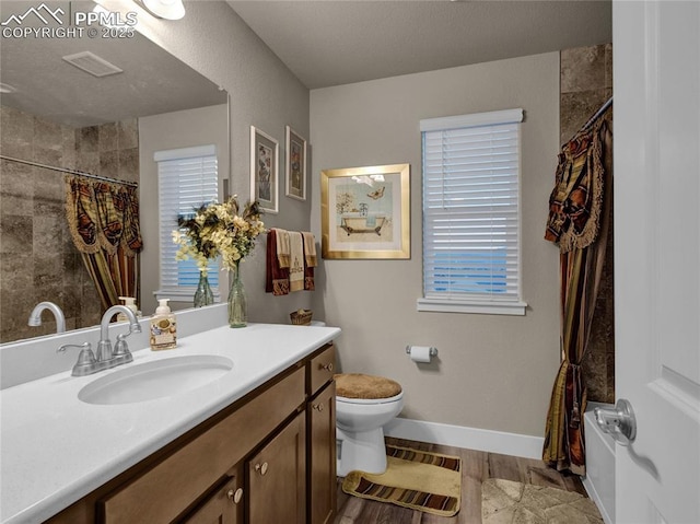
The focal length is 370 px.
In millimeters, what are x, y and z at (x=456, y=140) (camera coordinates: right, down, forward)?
(726, -827, 2521)

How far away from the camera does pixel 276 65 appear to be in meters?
2.37

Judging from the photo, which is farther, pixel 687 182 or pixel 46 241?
pixel 46 241

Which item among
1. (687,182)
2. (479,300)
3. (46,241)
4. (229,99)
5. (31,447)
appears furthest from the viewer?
(479,300)

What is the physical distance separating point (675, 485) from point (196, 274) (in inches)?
65.5

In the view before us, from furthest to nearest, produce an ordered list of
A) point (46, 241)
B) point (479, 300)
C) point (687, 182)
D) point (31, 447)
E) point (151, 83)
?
point (479, 300) > point (151, 83) > point (46, 241) > point (31, 447) > point (687, 182)

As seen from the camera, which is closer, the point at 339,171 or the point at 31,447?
the point at 31,447

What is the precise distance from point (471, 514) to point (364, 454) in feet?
2.03

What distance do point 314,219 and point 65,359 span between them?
192 cm

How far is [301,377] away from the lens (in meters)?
1.36

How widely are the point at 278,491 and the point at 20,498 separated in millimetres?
801

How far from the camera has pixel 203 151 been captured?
172 cm

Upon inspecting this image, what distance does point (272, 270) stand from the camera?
2.18m

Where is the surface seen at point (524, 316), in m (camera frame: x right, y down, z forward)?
(1.13, 0.35, 2.39)

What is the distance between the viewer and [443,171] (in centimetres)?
255

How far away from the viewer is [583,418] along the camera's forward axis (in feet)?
6.84

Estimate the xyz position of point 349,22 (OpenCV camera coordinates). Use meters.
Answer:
(0.00, -1.32, 2.03)

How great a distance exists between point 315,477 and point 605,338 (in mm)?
1887

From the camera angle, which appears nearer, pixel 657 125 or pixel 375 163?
pixel 657 125

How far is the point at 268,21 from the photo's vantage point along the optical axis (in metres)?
2.02

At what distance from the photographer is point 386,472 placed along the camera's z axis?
7.08 ft

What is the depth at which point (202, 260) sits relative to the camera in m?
1.68

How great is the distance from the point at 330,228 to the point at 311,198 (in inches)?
11.0
